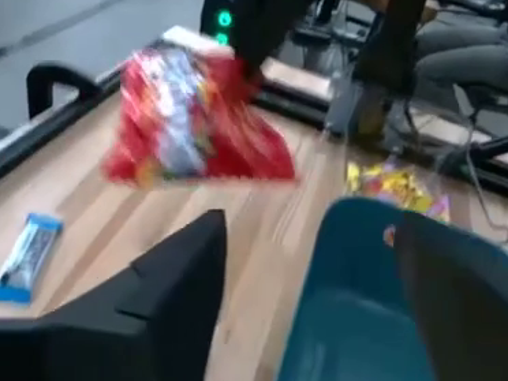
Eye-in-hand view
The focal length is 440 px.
<question>Along the approach axis only, how far from the fingertips to the glossy red candy packet at pixel x=195, y=134? Reply in plain English.</question>
<answer>6.2 centimetres from the fingertips.</answer>
<question>Left or right of the gripper: the glossy red candy packet at pixel x=195, y=134? Reply in plain English.</question>
<answer>Pretty sure it's left.</answer>
